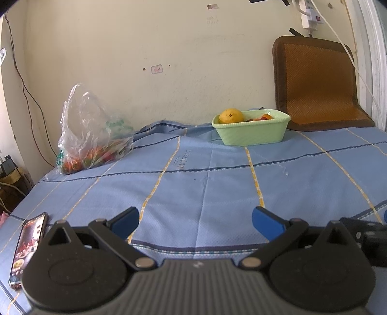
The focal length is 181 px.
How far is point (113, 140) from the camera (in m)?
0.455
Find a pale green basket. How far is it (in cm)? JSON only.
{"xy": [251, 133], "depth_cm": 34.8}
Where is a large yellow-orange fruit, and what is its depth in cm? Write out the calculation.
Position in the image: (231, 116)
Opposite edges: (218, 117), (243, 114)
Span in the image = sqrt((243 - 218)^2 + (117 - 114)^2) = 25 px
Physical span: about 6.5 cm
Depth = focal length * physical span / span in the image = 181 * 6.5 / 25 = 47.1 cm
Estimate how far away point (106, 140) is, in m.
0.445
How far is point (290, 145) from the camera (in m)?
0.329
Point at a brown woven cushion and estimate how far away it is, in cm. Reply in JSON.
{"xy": [317, 82], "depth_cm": 43.7}
